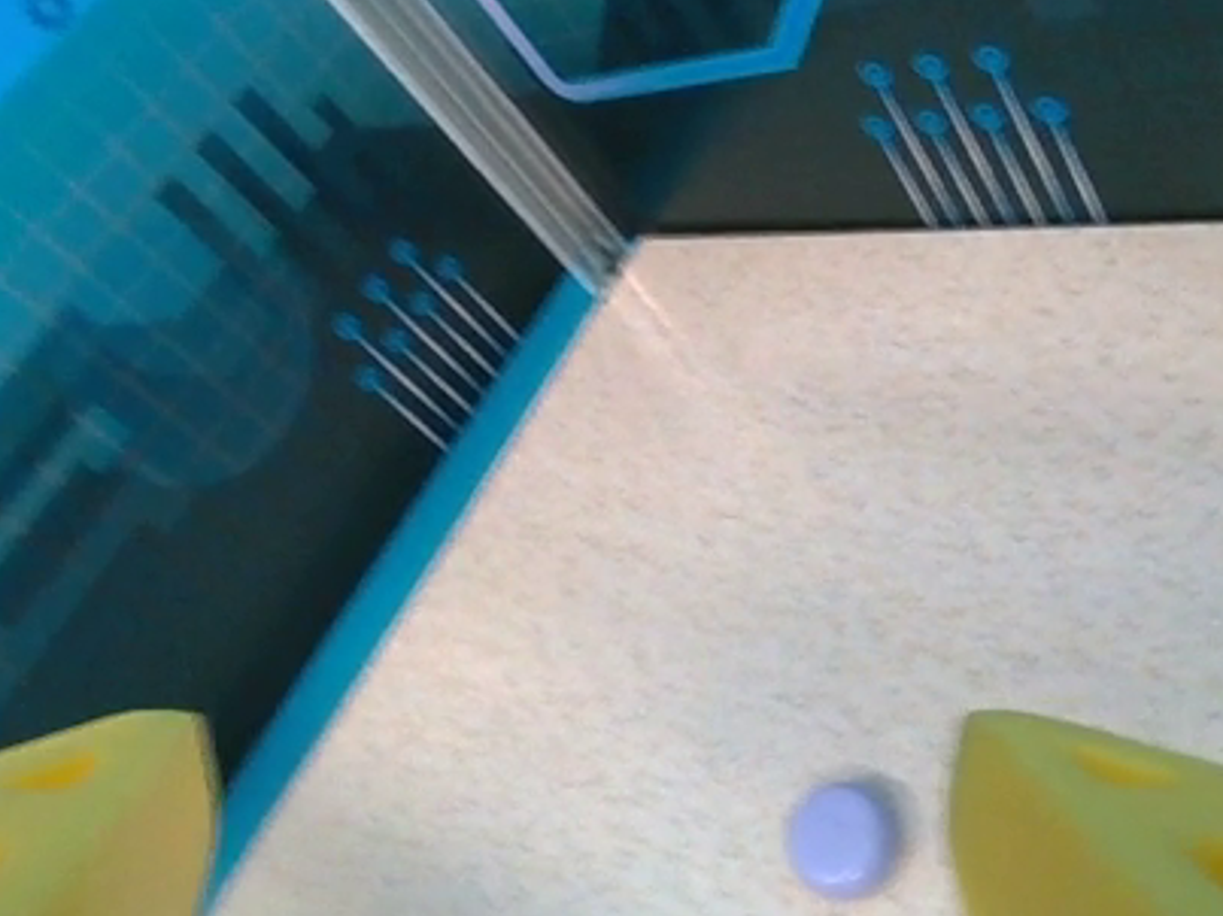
### open gripper how much for the small lavender disc?
A) 7.5 centimetres
B) 5.1 centimetres
C) 3.4 centimetres
B)

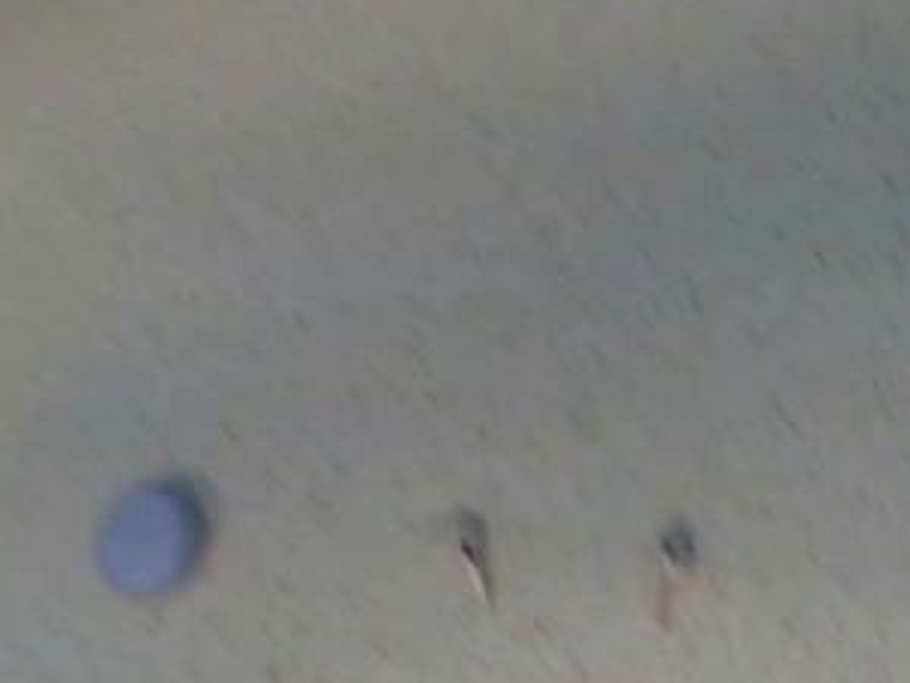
### open gripper how much for the round pale case?
A) 2.4 centimetres
B) 1.2 centimetres
C) 5.0 centimetres
D) 10.4 centimetres
C)

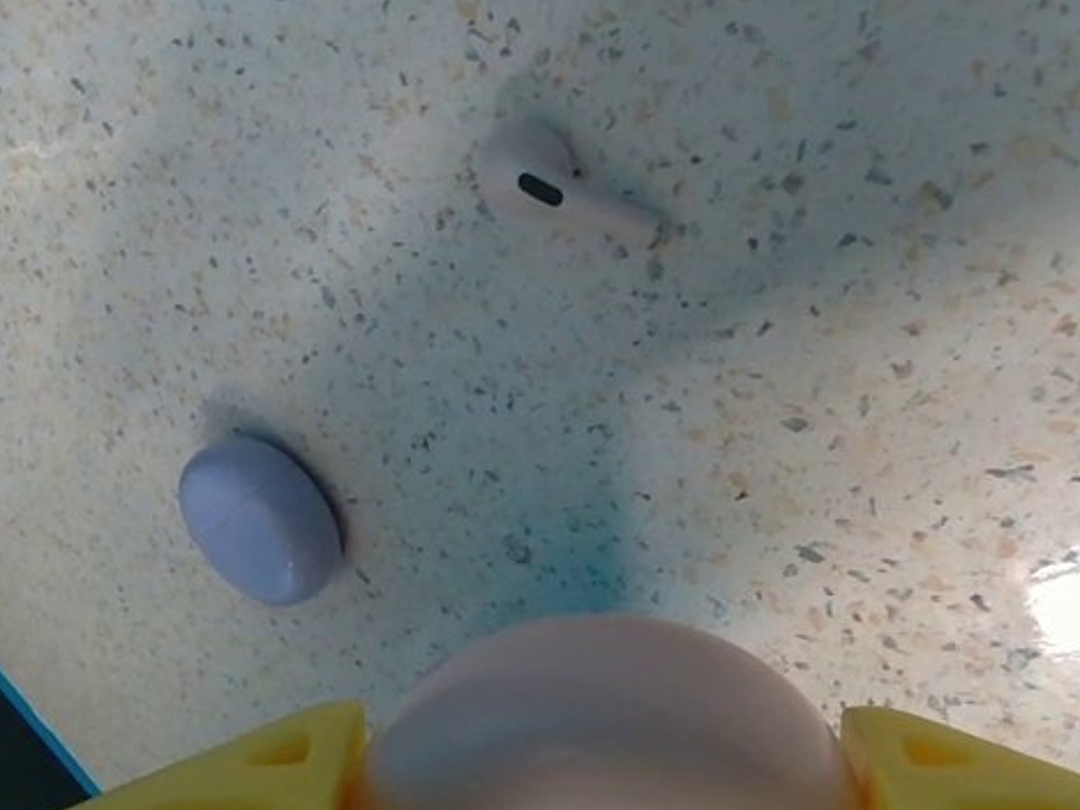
### open gripper how much for the round purple case located at (261, 520)?
A) 4.7 centimetres
B) 3.0 centimetres
C) 7.5 centimetres
A)

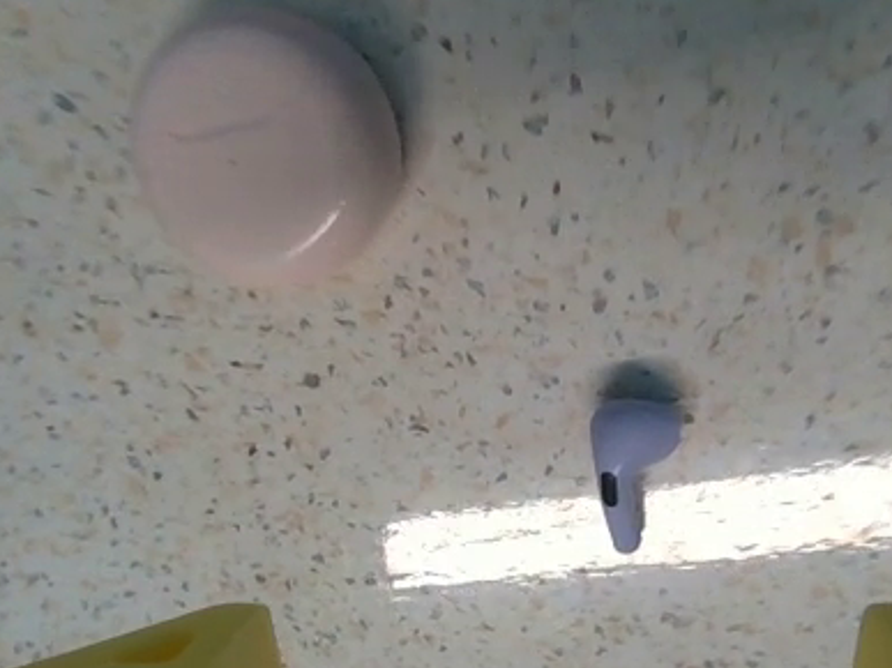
### open gripper how much for the closed pink case?
A) 22.0 centimetres
B) 47.3 centimetres
C) 10.2 centimetres
D) 4.7 centimetres
D)

